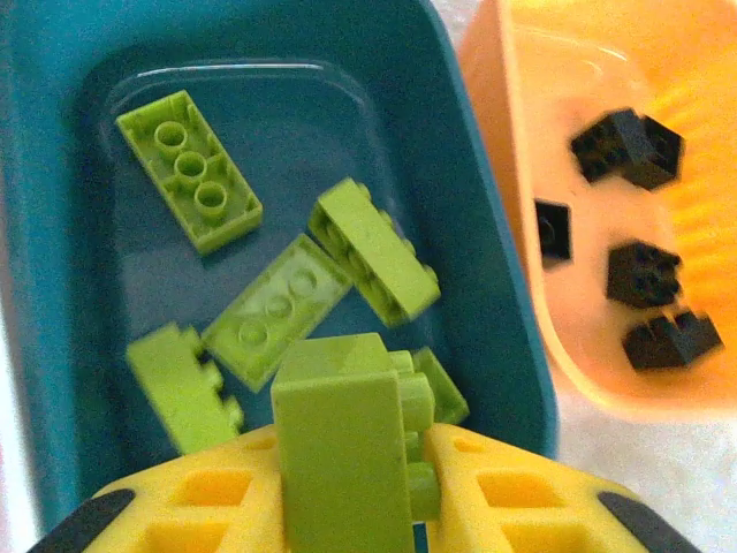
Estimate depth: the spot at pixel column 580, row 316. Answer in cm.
Around 25 cm

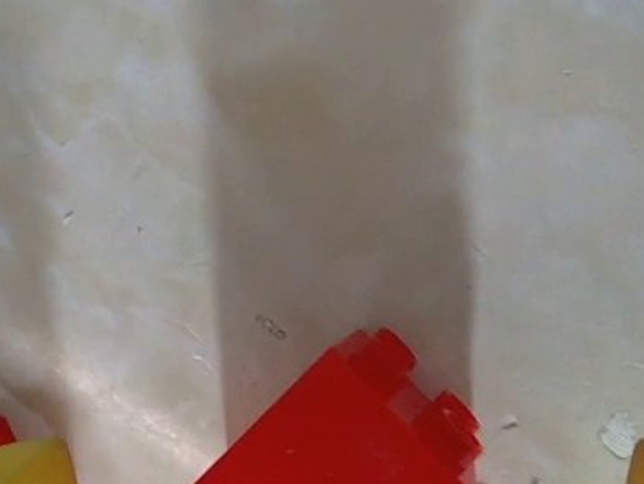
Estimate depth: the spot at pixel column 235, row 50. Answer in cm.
Around 14 cm

